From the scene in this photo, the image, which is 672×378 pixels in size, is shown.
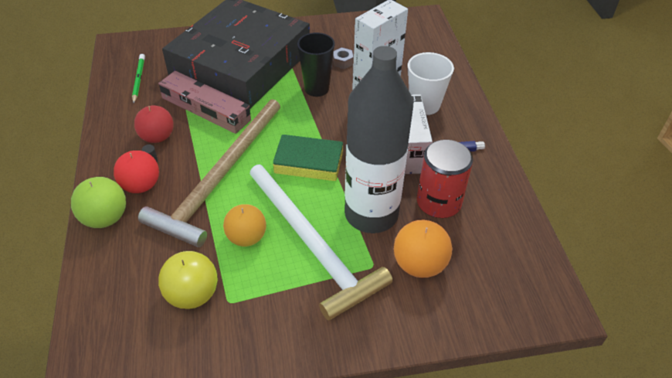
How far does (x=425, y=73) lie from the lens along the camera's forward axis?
1.166 m

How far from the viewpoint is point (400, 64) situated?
1.138 m

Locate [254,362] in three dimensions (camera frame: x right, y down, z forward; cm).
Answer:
(-10.9, 23.2, 83.1)

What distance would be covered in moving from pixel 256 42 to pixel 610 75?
6.007 ft

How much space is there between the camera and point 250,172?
3.406ft

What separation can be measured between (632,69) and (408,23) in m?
1.586

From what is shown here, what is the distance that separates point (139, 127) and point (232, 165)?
17.5 cm

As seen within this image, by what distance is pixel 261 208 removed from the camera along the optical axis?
1.008m

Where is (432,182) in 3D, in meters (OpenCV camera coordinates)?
(0.147, -0.009, 0.943)

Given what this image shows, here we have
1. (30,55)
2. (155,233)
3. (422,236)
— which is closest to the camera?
(422,236)

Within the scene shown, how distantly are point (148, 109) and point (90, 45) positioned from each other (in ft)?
5.745

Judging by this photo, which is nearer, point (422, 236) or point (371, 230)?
point (422, 236)

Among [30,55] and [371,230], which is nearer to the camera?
[371,230]

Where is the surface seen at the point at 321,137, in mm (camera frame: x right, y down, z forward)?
(-26, -92, 1120)

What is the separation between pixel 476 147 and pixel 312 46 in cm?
36.0

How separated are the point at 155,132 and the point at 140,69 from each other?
0.756 feet

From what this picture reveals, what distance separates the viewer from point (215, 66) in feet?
3.753

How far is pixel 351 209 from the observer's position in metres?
0.961

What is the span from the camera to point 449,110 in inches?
46.14

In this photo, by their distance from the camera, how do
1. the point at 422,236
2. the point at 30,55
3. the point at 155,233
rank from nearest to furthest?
the point at 422,236, the point at 155,233, the point at 30,55

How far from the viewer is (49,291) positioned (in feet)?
5.940

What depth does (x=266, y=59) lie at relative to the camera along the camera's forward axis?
1.161m
